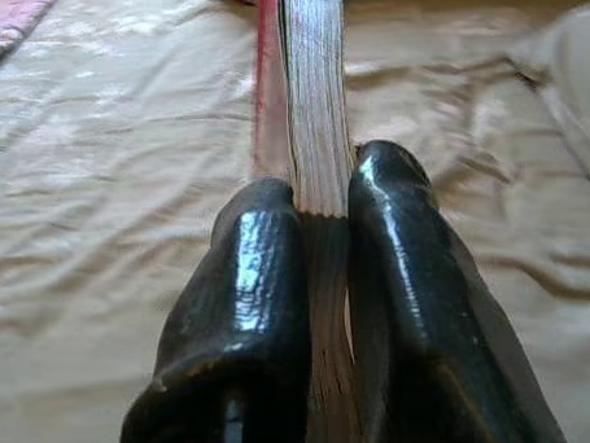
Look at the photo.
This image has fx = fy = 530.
Can you tell how far the spot at pixel (56, 18) is from the camera (centimeters)? Just the number. 93.7
Looking at this photo, what's the depth of the spot at pixel (186, 53) (centimeters)? Just the number. 79.9
i need the depth for the spot at pixel (189, 143)
Answer in centimeters. Just the number. 61.7
Checking: how far is the spot at pixel (69, 412) from my camera right now (centimeters)? Just the number. 36.4
how far away is the spot at pixel (126, 384) from the camera in this shot
Answer in centimeters. Just the number. 37.7
